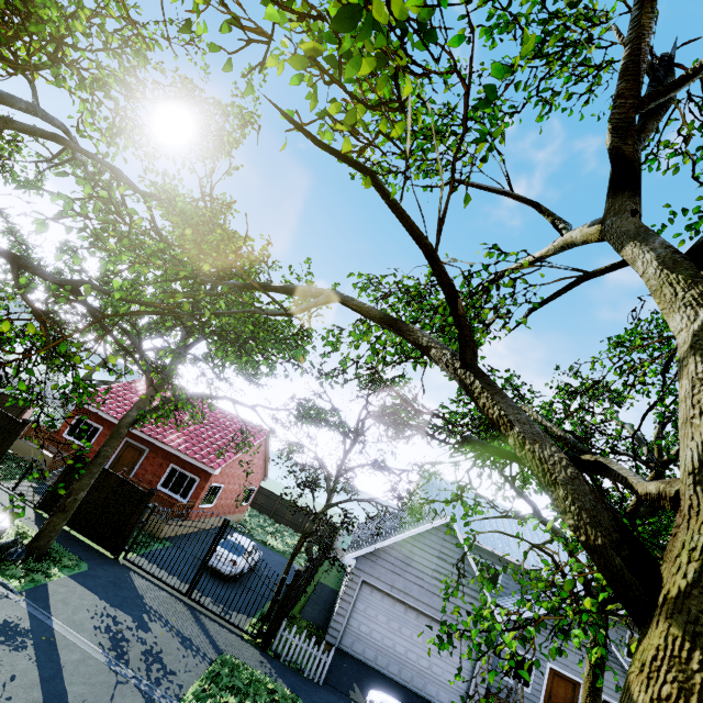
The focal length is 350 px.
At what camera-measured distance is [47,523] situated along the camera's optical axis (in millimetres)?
11445

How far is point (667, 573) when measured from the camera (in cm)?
179

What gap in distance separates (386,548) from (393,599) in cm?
183

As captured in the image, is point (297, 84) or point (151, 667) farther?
point (151, 667)

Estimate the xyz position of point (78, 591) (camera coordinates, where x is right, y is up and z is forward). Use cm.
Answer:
(-827, -727, 1065)

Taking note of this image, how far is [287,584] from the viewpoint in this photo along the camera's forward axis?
12898 millimetres

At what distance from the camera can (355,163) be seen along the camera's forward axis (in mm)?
2629

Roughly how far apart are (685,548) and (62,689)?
37.5 ft

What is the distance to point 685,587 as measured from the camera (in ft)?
5.52

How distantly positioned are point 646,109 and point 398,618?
16.8 metres

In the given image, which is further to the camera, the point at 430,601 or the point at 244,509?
the point at 244,509

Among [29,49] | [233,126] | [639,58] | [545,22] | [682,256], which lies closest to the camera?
[682,256]

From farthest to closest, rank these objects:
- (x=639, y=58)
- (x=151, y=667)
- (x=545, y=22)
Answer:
1. (x=151, y=667)
2. (x=545, y=22)
3. (x=639, y=58)

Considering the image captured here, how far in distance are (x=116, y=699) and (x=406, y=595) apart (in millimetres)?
9990

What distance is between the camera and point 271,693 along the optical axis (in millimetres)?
10258

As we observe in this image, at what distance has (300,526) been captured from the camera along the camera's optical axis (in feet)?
113

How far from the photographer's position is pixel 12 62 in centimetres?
605

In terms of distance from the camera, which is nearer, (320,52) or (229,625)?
(320,52)

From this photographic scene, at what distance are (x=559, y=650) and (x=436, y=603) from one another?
11869 mm

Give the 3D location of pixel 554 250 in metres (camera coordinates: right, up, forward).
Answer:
(3.57, 1.77, 6.20)

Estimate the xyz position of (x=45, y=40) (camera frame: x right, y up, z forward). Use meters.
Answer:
(-5.60, 5.70, 6.44)

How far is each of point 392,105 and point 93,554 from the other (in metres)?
17.1

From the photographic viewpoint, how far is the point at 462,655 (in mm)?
6992
